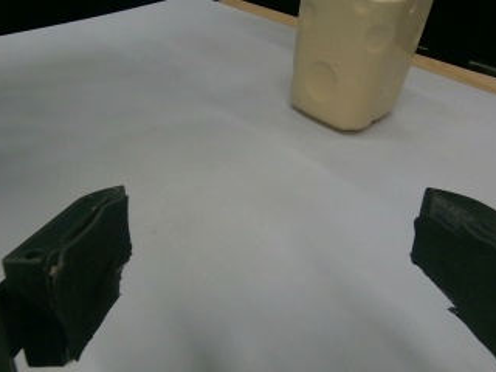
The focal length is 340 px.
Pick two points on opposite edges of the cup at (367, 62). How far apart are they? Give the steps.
True size ≈ 9.7 cm
Opposite edges: (295, 56), (409, 67)
Size in the image = √((409 − 295)² + (67 − 56)²) = 115 px
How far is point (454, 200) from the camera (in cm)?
7.9
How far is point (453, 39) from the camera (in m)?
1.53
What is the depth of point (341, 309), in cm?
17.7
